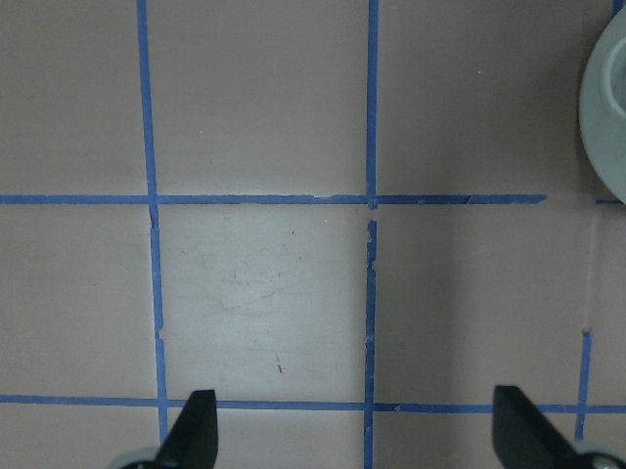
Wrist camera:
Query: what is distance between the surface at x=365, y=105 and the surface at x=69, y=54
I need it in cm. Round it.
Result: 31 centimetres
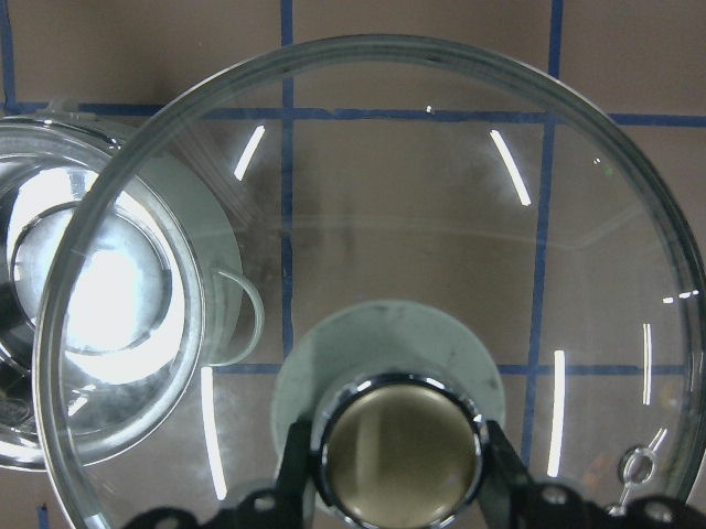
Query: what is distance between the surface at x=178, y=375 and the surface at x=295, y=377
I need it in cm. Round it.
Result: 22 centimetres
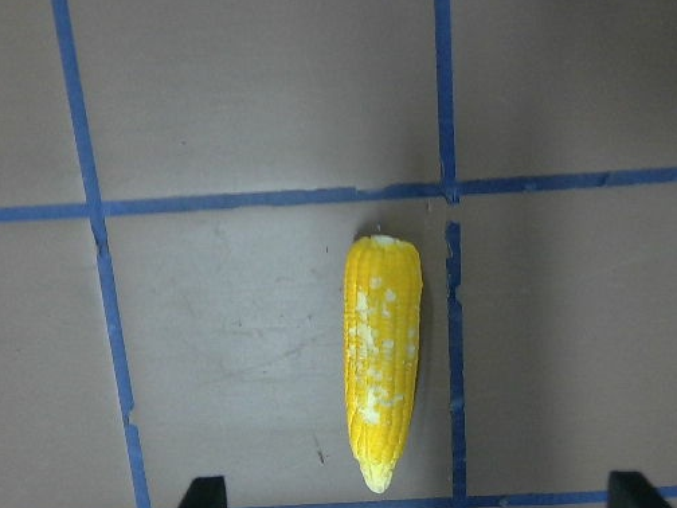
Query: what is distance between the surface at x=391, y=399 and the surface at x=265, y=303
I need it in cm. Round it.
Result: 11 centimetres
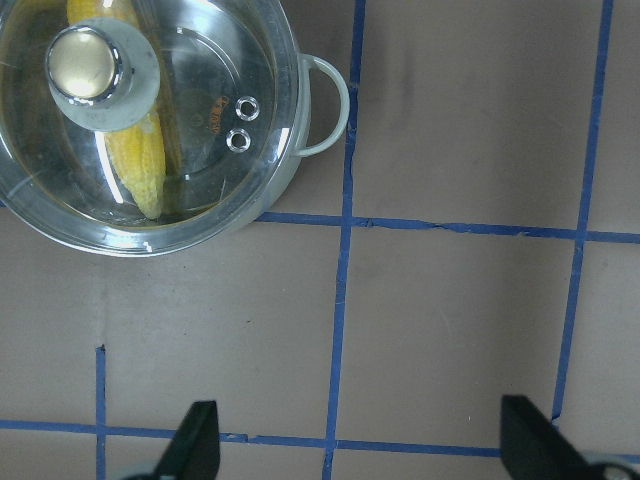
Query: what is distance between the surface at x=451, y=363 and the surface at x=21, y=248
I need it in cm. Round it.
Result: 45 centimetres
